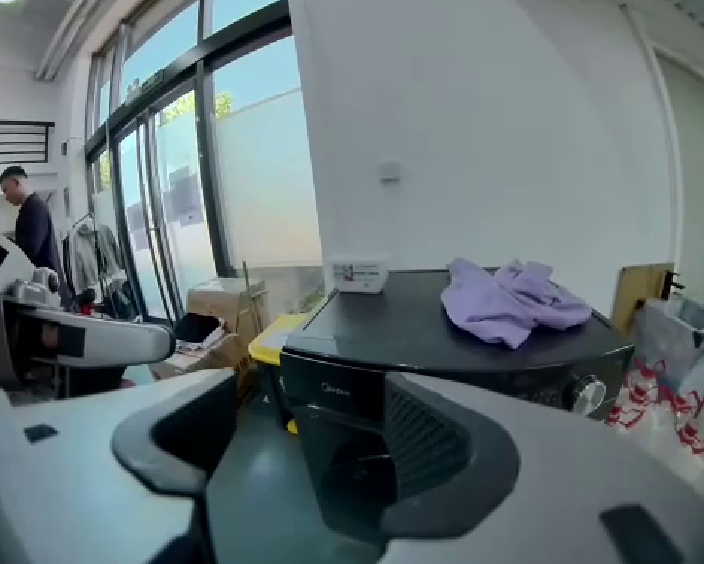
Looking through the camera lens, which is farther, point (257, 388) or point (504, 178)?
point (257, 388)

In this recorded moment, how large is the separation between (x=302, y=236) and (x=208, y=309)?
760 millimetres

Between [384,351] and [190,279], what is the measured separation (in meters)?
2.113

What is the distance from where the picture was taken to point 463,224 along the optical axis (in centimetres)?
97.3

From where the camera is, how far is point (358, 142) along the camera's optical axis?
3.084 ft

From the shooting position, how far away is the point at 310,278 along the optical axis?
1.507 metres

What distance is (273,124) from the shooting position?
49.06 inches

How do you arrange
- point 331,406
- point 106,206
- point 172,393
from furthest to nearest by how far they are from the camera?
point 106,206, point 331,406, point 172,393

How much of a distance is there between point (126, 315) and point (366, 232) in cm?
289.1

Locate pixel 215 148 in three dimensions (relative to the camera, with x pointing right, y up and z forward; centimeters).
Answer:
(-102.6, 103.5, 135.3)

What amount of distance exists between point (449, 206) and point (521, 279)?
738 mm

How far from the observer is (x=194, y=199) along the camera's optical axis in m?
1.502

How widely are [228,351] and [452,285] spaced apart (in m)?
1.085

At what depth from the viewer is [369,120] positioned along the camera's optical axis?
899 mm

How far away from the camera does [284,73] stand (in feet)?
3.707

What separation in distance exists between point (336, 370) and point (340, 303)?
0.732 feet

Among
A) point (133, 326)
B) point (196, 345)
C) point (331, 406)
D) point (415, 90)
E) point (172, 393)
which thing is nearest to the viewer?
point (172, 393)

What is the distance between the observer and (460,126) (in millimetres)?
845

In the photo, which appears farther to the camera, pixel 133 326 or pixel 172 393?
pixel 133 326

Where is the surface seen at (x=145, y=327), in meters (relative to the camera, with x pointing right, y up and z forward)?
(-0.127, -0.032, 0.104)

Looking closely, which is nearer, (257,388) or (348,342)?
(348,342)

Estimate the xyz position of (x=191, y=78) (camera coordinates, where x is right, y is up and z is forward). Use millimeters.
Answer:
(-1296, 1743, 1157)

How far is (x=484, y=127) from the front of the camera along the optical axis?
82.7cm
